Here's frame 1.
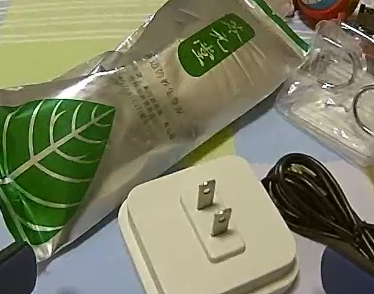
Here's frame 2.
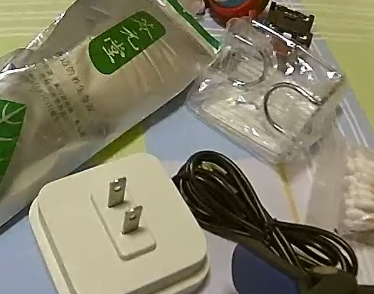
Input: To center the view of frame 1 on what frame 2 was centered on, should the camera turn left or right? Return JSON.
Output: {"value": "right"}
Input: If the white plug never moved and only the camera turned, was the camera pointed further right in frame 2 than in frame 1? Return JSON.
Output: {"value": "yes"}
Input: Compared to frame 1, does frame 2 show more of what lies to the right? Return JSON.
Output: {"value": "yes"}
